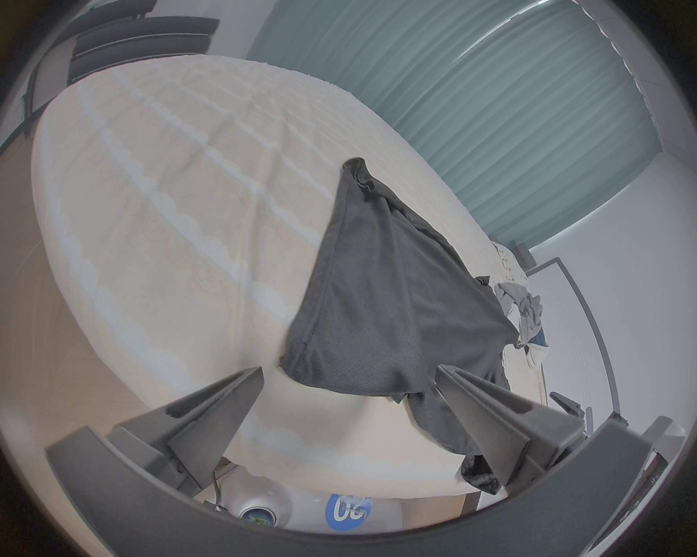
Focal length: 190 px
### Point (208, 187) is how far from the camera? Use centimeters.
12.8

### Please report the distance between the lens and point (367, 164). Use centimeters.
34.1

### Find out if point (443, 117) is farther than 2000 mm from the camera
No

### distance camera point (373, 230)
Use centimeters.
22.6

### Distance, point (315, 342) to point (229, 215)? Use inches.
4.7

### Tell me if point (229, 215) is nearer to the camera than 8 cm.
No

